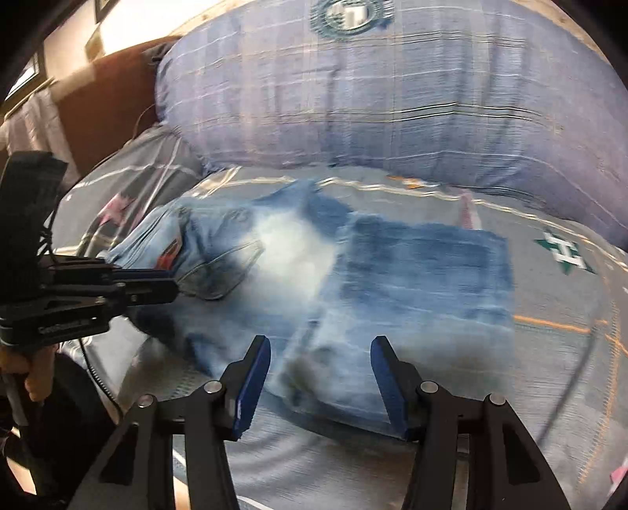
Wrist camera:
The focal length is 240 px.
Give me the depth of point [344, 318]. (Unit: cm) Leave out the unit.
16.6
Tell me how far it is between point [344, 318] and point [212, 342]. (Unit: cm) Leave out the unit.
10.3
how far away is point [166, 155] from the camera in this shot
(Unit: cm) Leave out the unit.
45.7
Estimate, in the real 3D scene, the distance from point [484, 330] to point [166, 155]. (Unit: cm) Leave out the unit.
66.8
whether point [395, 152] is farther from the viewer than point [152, 288]
(Y/N)
Y
